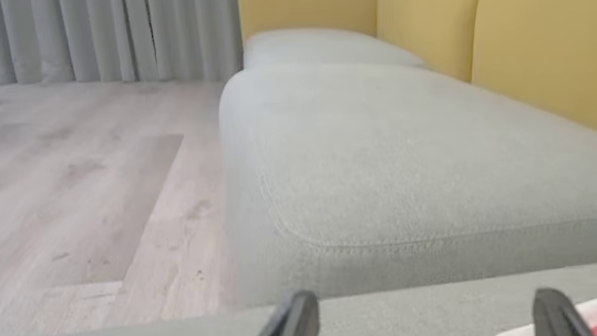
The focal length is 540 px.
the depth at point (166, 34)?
3.46 m
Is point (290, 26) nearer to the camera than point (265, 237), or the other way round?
point (265, 237)
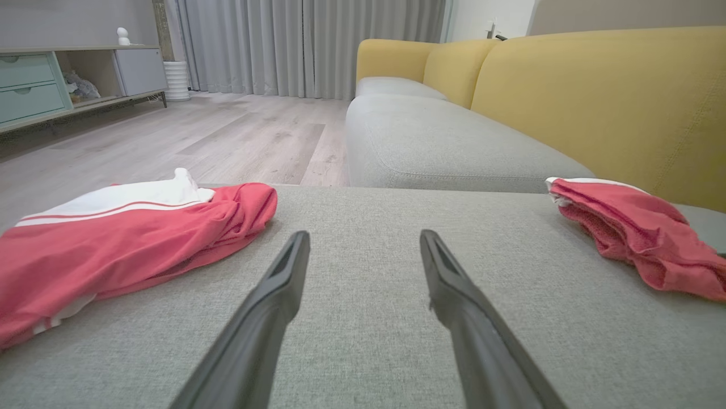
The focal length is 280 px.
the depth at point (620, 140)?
0.64 m
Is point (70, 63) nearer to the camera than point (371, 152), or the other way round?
point (371, 152)
